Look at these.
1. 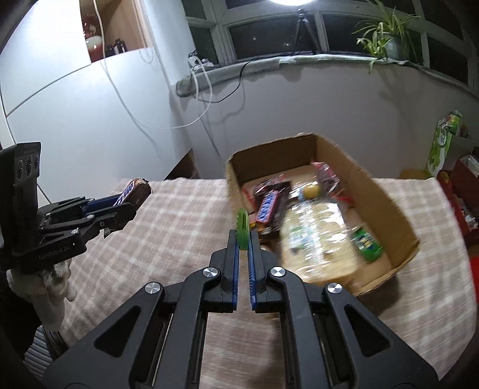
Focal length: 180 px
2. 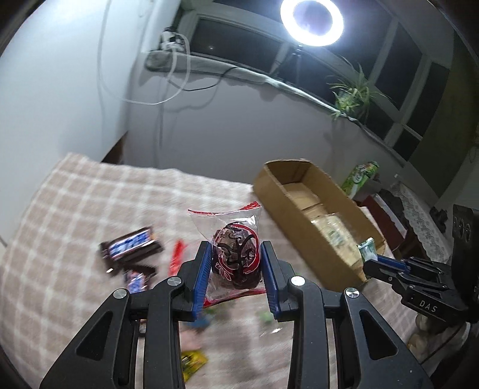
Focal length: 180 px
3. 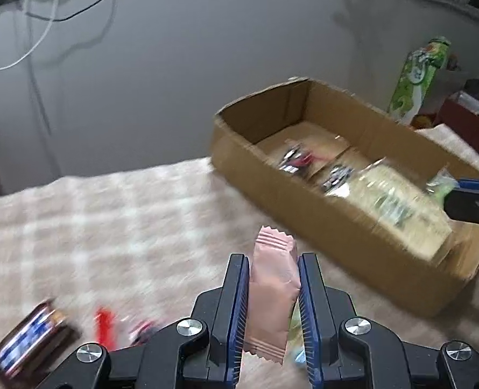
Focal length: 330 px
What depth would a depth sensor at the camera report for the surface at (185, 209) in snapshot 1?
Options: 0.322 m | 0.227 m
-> 0.322 m
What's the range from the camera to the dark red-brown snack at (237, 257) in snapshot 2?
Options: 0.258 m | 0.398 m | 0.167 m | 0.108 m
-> 0.108 m
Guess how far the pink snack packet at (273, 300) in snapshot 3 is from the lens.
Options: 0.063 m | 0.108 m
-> 0.108 m
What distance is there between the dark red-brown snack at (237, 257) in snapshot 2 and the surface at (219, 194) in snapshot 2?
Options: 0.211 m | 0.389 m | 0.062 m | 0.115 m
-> 0.211 m
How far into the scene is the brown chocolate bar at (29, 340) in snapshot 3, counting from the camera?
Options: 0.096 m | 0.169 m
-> 0.169 m
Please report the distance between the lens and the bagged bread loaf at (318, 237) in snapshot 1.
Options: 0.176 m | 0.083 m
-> 0.176 m
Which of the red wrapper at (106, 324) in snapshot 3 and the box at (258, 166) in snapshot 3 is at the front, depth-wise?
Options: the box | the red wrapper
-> the red wrapper
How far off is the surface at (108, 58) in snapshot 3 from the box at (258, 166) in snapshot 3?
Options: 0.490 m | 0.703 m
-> 0.490 m
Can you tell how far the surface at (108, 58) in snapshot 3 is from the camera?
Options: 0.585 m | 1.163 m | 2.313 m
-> 0.585 m
